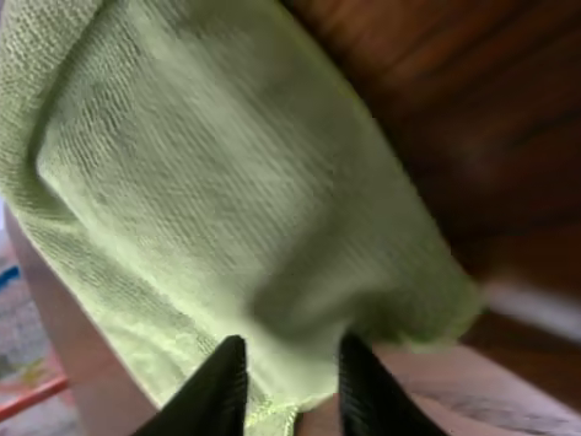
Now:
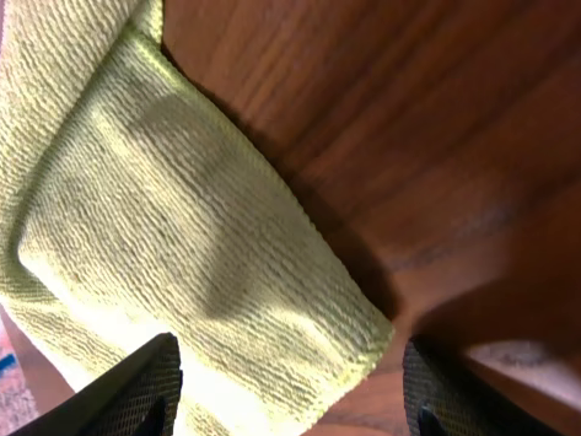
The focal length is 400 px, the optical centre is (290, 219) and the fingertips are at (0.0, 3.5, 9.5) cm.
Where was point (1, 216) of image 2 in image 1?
[21, 120]
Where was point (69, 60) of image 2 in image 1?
out of view
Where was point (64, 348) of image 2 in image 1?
[81, 272]
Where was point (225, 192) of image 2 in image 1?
[297, 116]
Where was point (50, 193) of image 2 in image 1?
[75, 98]
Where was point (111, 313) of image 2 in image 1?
[137, 243]
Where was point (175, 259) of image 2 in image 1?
[224, 191]
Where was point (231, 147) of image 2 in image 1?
[300, 58]
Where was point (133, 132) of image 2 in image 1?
[179, 30]
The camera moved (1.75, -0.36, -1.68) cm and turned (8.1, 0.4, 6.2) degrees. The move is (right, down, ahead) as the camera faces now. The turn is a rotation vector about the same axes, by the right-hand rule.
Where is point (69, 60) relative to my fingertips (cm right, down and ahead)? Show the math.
Match in image 1: out of view, so can't triangulate
Depth: about 11.7 cm
Right of the camera = (x - centre x) * depth / focal length = (69 - 290) * 11.7 / 400 = -6.5 cm
Down from the camera = (y - centre y) * depth / focal length = (60 - 219) * 11.7 / 400 = -4.7 cm
Offset = (right, down, depth) - fingertips = (-6.5, -4.7, 11.7) - (0.0, 3.5, 9.5) = (-6.5, -8.2, 2.2) cm
If I closed now, would that point be between the fingertips? no
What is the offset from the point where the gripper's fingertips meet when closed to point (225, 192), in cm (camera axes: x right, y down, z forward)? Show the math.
Match in image 1: (297, 116)
Lens distortion: small
Corrected for the turn = (297, 116) rotated by (-8.1, -0.4, -6.2) degrees = (286, 174)
Disparity in x = 286 - 225 = 61 px
Pixels from centre = 286 - 290 = -4 px
Depth = (focal length * move right - pixels from centre * move ahead) / disparity = (400 * 1.75 - (-4) * (-1.68)) / 61 = (700 - 6.72) / 61 = 693.28 / 61 = 11.4 cm
Right of the camera = (x - centre x) * depth / focal length = (225 - 290) * 11.4 / 400 = -1.9 cm
Down from the camera = (y - centre y) * depth / focal length = (192 - 219) * 11.4 / 400 = -0.8 cm
Offset = (right, down, depth) - fingertips = (-1.9, -0.8, 11.4) - (0.0, 3.5, 9.5) = (-1.9, -4.3, 1.9) cm
If I closed now, would that point be between the fingertips? no
